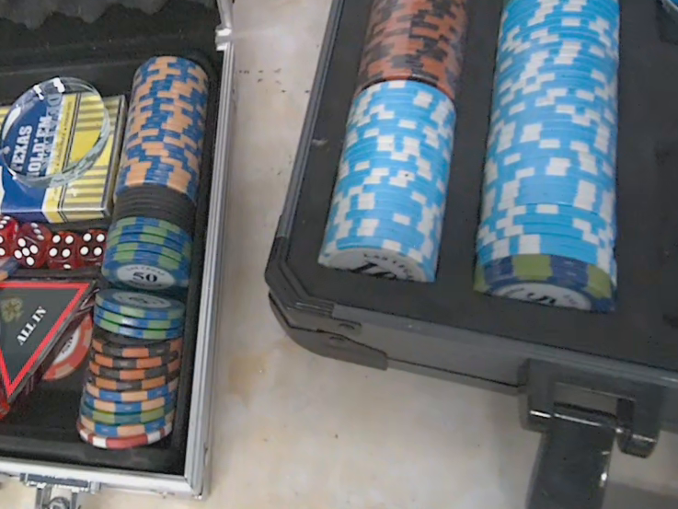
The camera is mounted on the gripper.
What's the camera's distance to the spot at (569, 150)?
0.239 m.
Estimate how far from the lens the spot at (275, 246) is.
It's about 0.240 m away.
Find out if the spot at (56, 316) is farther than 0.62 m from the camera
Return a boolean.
false
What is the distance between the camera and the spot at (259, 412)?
0.266 m.
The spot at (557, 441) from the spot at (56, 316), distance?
Close to 0.194 m.
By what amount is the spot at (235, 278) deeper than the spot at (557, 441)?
0.058 m farther.
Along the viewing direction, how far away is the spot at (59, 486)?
The camera is 0.220 m from the spot at (59, 486).
